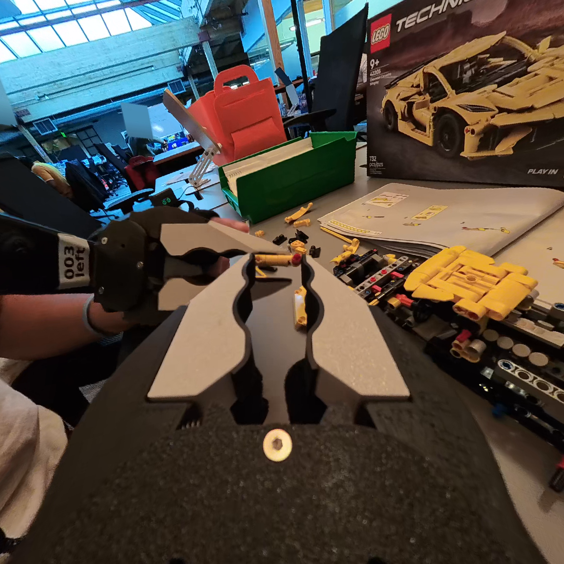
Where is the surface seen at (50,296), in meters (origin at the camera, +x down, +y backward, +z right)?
(0.019, -0.308, -0.301)

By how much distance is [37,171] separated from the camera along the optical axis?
3.076 m

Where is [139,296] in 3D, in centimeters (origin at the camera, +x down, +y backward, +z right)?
(1.1, -18.1, -10.9)

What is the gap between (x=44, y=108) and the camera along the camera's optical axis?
4.863 meters

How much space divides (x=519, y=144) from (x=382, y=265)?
0.940 ft

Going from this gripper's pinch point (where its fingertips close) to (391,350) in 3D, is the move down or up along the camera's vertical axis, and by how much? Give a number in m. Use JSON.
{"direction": "down", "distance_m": 0.037}

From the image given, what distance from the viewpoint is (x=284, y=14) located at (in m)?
4.772

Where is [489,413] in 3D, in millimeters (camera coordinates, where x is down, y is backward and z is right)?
(87, -157, 137)

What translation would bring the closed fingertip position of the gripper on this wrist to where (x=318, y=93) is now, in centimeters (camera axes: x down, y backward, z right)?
(-105.3, -118.7, 20.8)

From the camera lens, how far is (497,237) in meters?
0.252

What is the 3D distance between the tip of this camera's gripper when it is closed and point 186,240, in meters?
0.076

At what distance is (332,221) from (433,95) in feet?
0.837

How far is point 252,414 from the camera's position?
197 mm

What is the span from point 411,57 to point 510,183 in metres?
0.257

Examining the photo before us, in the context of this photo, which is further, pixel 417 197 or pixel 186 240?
pixel 417 197

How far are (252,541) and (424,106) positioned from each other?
1.828ft

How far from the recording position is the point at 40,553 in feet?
0.130

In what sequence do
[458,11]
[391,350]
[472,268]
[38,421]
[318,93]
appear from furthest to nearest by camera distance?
[318,93], [458,11], [38,421], [472,268], [391,350]

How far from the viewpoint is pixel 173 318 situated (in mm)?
88

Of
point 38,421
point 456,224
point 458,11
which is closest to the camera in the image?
point 38,421

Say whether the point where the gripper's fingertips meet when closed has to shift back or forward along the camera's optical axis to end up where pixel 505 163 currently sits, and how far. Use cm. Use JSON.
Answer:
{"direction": "forward", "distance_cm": 20.4}

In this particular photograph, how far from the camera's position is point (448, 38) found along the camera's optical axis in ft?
1.119

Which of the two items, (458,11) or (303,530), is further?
(458,11)

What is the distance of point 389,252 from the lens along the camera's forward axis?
320 mm

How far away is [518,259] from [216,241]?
297 millimetres

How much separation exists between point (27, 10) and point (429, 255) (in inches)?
293.16

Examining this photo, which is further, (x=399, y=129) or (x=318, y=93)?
(x=318, y=93)
